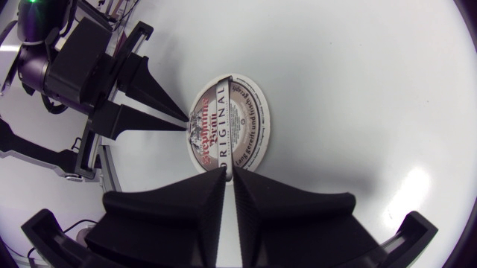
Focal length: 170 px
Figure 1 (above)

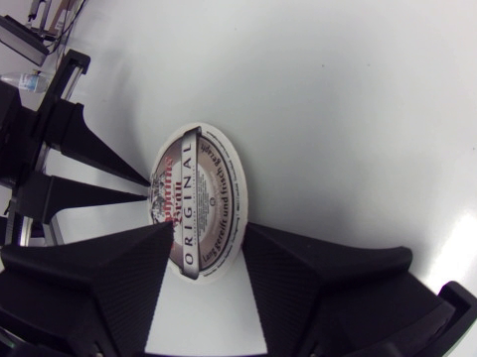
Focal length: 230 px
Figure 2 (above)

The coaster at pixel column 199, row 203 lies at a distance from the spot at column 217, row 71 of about 9.2 centimeters.
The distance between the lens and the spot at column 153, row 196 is 15.9 centimeters.
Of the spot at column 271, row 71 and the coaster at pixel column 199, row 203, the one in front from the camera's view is the spot at column 271, row 71.
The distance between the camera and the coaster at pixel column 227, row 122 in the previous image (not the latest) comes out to 15.3 centimeters.
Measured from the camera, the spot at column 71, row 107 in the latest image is 10.9 centimeters away.
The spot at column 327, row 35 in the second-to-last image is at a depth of 10.2 centimeters.
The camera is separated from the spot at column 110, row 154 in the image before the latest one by 40.6 centimeters.
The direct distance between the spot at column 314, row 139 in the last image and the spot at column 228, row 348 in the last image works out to 14.3 centimeters.
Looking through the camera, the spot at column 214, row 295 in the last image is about 13.2 centimeters away.
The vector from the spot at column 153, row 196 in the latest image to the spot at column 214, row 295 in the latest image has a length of 8.3 centimeters.
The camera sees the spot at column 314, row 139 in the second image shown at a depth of 10.1 centimeters.
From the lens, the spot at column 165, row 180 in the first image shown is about 20.8 centimeters away.
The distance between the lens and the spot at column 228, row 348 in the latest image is 12.4 centimeters.
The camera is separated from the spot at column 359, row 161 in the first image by 8.4 centimeters.
